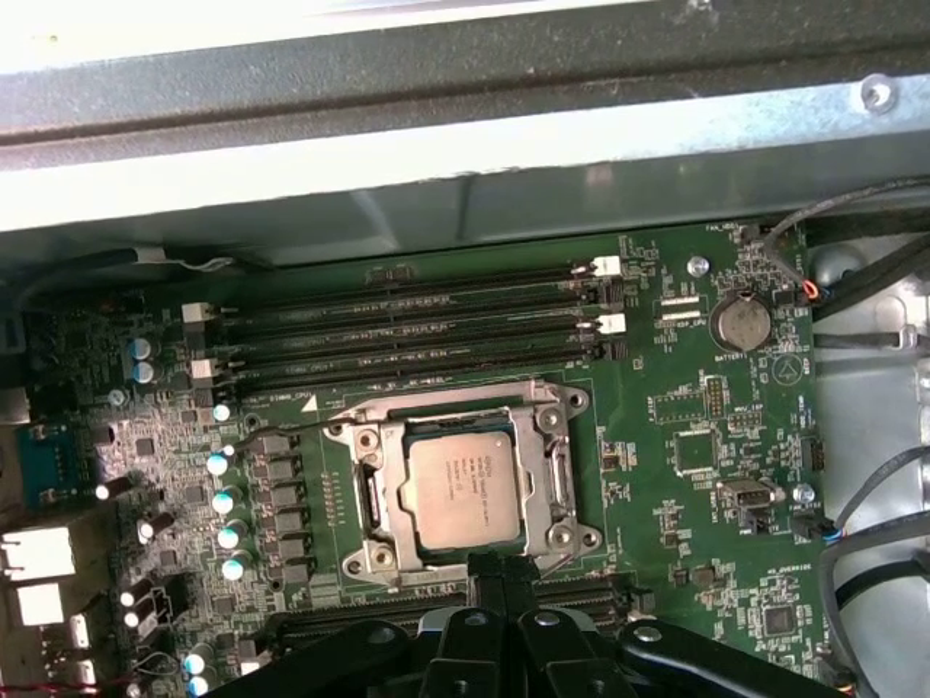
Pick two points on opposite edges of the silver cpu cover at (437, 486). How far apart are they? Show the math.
True size ≈ 8.3 cm
Opposite edges: (356, 496), (572, 471)
Size in pixels = √((572 - 356)² + (496 - 471)²) = 217 px
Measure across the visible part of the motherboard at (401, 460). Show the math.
True size ≈ 30.1 cm
Opposite edges: (30, 472), (819, 447)
Size in pixels = √((819 - 30)² + (472 - 447)²) = 789 px
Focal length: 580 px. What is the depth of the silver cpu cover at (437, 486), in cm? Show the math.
Distance = focal length × true size / size in pixels = 580 × 8.3 / 217 = 22.2 cm
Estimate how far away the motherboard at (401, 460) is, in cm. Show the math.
Distance = focal length × true size / size in pixels = 580 × 30.1 / 789 = 22.1 cm
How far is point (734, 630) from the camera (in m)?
0.232
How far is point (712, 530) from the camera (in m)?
0.229
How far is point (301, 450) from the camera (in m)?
0.223
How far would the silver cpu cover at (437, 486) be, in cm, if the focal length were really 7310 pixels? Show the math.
Distance = focal length × true size / size in pixels = 7310 × 8.3 / 217 = 279.6 cm
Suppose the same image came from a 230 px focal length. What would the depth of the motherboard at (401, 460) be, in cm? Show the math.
Distance = focal length × true size / size in pixels = 230 × 30.1 / 789 = 8.8 cm
